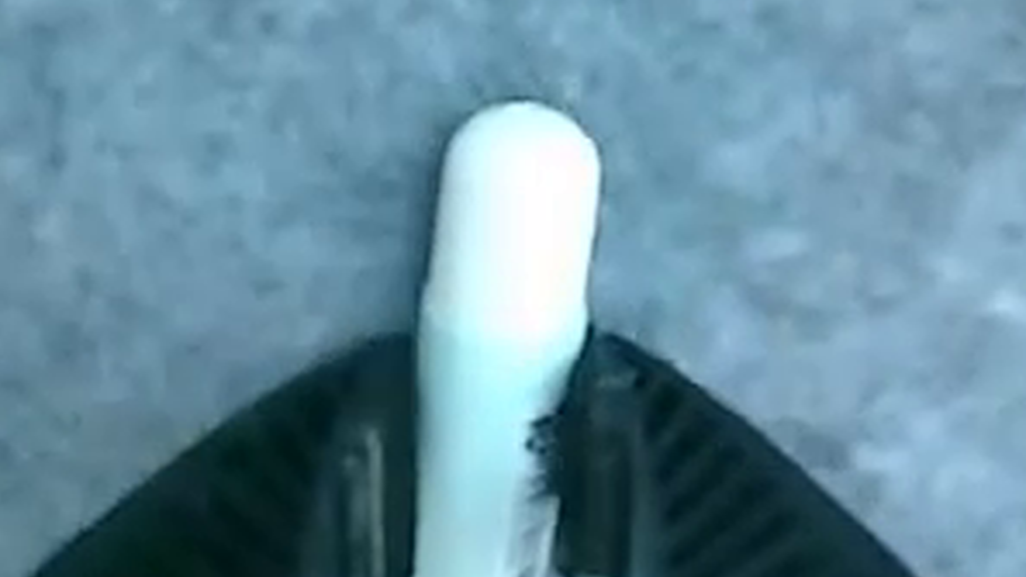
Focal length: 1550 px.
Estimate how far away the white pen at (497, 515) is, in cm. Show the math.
Actual size ≈ 1.1 cm
Edge pixels: (416, 502), (553, 524)
Size in pixels = √((553 - 416)² + (524 - 502)²) = 139 px
Depth = focal length · actual size / size in pixels = 1550 · 1.1 / 139 = 12.3 cm
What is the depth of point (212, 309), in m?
0.122
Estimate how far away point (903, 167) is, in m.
0.115
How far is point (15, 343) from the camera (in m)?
0.124
